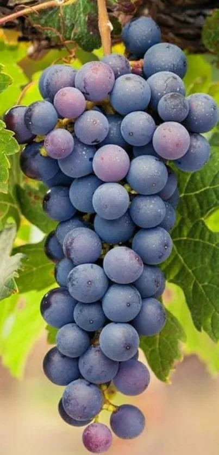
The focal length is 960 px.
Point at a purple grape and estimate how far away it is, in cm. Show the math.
Position in the image: (164, 59)
Endpoints: (144, 59), (186, 60)
Size in the image = sqrt((186 - 144)^2 + (60 - 59)^2) = 42 px
Real size ≈ 1.5 cm
Distance from the camera = focal length * real size / size in the image = 960 * 1.5 / 42 = 34.3 cm
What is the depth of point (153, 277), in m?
0.332
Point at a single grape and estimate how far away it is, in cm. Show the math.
Position in the image: (147, 175)
Endpoints: (130, 164), (164, 185)
Size in the image = sqrt((164 - 130)^2 + (185 - 164)^2) = 40 px
Real size ≈ 1.3 cm
Distance from the camera = focal length * real size / size in the image = 960 * 1.3 / 40 = 31.2 cm
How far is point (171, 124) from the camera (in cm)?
32.3
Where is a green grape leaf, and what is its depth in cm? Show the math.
Position in the image: (164, 347)
Endpoints: (157, 377), (173, 315)
Size in the image = sqrt((173 - 157)^2 + (377 - 315)^2) = 64 px
Real size ≈ 2.6 cm
Distance from the camera = focal length * real size / size in the image = 960 * 2.6 / 64 = 39.0 cm
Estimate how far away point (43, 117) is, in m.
0.328
